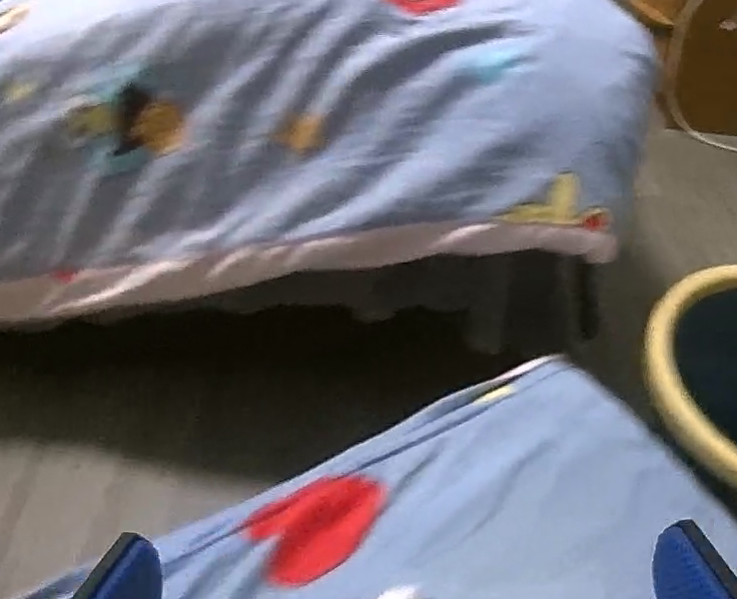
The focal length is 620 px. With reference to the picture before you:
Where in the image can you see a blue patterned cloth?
(511, 503)

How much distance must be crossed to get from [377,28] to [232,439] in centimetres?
50.1

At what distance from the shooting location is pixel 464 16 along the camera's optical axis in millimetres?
475

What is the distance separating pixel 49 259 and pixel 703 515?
0.680m

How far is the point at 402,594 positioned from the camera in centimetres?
30.1

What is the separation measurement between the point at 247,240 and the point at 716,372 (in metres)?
0.461

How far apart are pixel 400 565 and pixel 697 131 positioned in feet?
4.612

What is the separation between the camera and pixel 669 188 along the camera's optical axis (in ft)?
3.718

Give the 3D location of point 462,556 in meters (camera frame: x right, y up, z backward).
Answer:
(0.055, -0.152, -0.342)

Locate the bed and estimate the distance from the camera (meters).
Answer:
(170, 122), 0.571 meters

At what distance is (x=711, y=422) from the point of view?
560mm

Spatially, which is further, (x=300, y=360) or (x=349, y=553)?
(x=300, y=360)

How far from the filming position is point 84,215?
0.615 metres

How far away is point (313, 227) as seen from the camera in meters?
0.528

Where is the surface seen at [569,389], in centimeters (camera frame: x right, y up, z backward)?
(14.6, -6.4, -43.0)

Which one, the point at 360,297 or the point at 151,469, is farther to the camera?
the point at 151,469

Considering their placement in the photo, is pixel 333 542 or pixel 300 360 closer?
pixel 333 542

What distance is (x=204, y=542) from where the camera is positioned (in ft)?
1.158

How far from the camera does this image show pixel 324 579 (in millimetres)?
338
